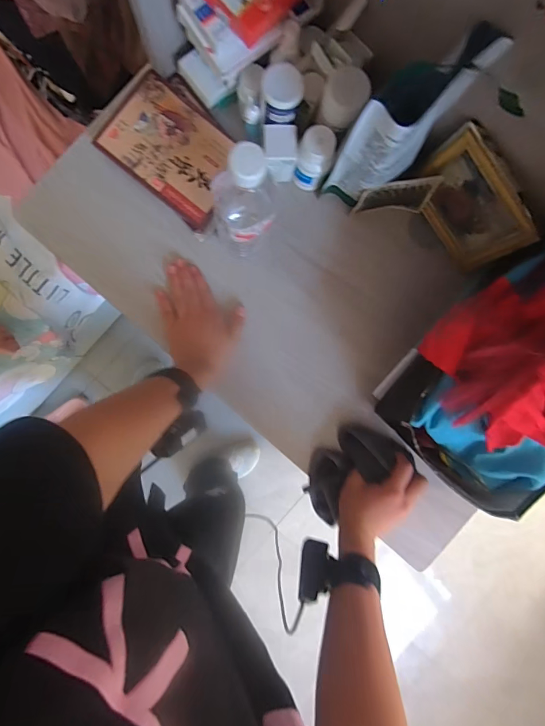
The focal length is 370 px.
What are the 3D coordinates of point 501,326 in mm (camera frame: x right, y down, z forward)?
(254, -40, 415)

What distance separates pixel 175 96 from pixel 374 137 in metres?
0.295

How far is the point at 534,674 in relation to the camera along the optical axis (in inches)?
58.19

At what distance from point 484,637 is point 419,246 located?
1.705 meters

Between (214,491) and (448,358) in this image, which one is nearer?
(448,358)

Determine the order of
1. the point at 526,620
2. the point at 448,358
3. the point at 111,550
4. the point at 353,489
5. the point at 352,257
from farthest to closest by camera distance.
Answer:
the point at 526,620
the point at 352,257
the point at 353,489
the point at 448,358
the point at 111,550

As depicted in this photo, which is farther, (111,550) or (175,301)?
(175,301)

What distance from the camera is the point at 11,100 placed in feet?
2.360

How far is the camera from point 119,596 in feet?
0.697

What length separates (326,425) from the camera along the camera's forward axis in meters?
0.561

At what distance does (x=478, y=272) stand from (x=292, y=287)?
10.35 inches

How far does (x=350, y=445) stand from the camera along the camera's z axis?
53.8 cm

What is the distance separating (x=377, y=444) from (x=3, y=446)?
0.439m

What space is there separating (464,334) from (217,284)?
1.067ft

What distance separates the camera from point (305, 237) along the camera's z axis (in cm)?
54.4

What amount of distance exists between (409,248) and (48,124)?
2.412 ft

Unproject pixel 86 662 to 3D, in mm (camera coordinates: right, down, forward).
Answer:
(-82, 132, 164)

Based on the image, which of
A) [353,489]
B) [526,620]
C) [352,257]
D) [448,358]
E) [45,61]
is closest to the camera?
[448,358]

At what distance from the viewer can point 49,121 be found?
735 mm

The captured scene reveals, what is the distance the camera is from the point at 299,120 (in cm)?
48.6

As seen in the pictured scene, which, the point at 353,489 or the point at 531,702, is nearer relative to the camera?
the point at 353,489

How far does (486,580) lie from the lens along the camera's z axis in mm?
1468

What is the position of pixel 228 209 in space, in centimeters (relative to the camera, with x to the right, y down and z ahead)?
(-5.9, -20.6, 50.0)
